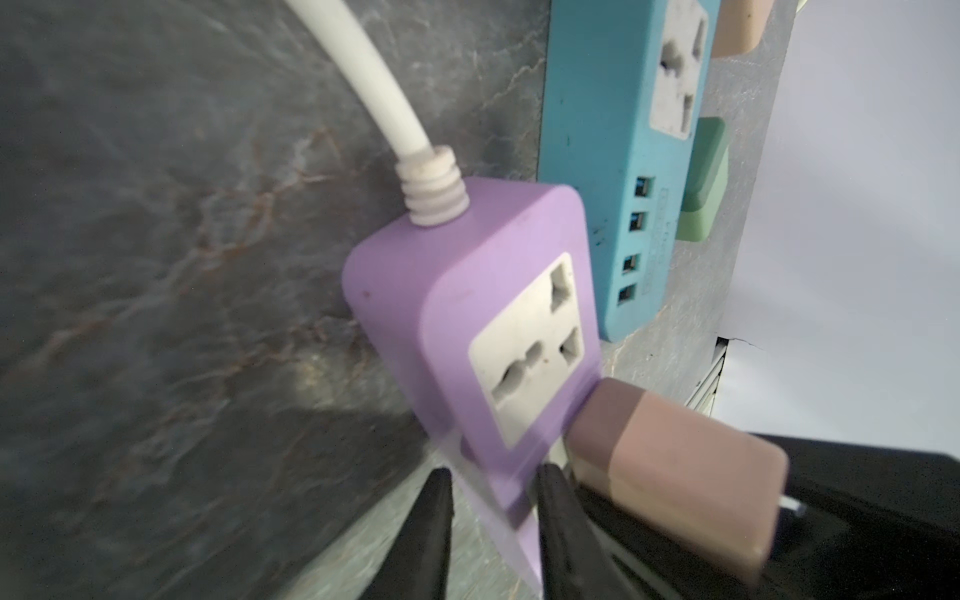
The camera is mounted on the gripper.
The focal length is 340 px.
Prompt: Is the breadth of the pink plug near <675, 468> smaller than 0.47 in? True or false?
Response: False.

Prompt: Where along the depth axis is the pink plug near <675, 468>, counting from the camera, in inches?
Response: ~3.2 in.

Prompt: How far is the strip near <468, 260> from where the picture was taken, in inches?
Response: ~2.3 in.

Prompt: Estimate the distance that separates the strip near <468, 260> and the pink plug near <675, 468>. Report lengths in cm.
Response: ~6.9 cm.

